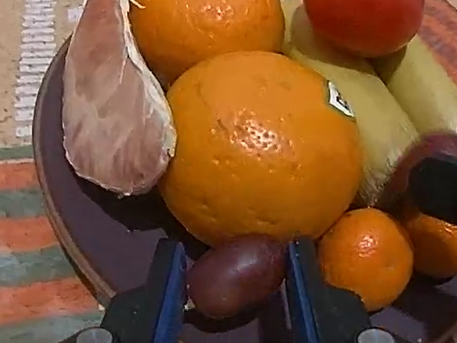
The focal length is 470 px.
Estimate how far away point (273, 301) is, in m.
0.146
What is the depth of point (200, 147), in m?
0.124
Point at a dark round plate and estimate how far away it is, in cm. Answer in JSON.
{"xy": [87, 229], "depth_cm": 13.5}
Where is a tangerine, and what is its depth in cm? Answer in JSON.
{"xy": [206, 17], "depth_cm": 16.5}
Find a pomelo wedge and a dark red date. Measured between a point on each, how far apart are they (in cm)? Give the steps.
Pomelo wedge: pixel (114, 99), depth ≈ 13.4 cm
Dark red date: pixel (235, 275), depth ≈ 11.1 cm
Gap in the image plane ≈ 5.7 cm
Depth gap = 13.4 - 11.1 = 2.3 cm
Straight-line distance = √(gap in the image plane² + depth gap²) = √(5.7² + 2.3²) = 6.1 cm
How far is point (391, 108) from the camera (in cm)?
17.6
